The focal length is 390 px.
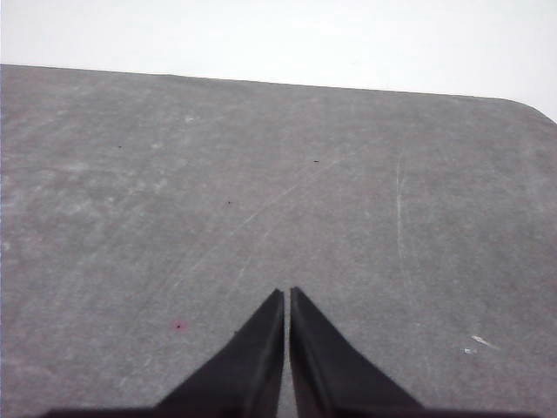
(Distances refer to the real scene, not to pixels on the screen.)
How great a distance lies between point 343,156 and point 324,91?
24.0 centimetres

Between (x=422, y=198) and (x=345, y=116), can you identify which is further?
(x=345, y=116)

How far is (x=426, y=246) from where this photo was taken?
13.08 inches

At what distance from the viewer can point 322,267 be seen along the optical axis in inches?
11.88

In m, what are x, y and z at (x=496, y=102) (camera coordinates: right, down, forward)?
(0.359, -0.180, 0.676)

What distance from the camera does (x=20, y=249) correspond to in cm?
29.8

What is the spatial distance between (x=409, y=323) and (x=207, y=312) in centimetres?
13.4

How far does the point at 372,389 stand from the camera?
72mm

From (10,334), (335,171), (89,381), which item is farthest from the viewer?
(335,171)

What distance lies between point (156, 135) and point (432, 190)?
32.6cm

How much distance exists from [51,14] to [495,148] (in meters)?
0.71

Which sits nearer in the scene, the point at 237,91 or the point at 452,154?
the point at 452,154

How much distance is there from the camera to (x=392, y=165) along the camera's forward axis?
454 mm

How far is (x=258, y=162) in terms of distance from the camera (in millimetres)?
440

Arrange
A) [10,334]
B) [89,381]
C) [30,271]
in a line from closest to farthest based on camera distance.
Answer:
[89,381] < [10,334] < [30,271]

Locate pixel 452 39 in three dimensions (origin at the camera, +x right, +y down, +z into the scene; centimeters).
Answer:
(26.8, -27.1, 63.9)

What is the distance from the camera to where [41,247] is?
0.30m

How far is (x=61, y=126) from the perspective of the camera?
48.6 centimetres

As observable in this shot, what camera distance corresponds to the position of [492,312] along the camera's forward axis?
274 millimetres

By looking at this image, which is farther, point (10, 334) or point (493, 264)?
point (493, 264)

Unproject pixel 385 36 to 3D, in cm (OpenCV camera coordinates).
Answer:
(16.1, -27.9, 64.2)

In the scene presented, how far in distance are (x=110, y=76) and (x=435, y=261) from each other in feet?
1.96

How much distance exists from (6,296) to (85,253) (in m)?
0.06
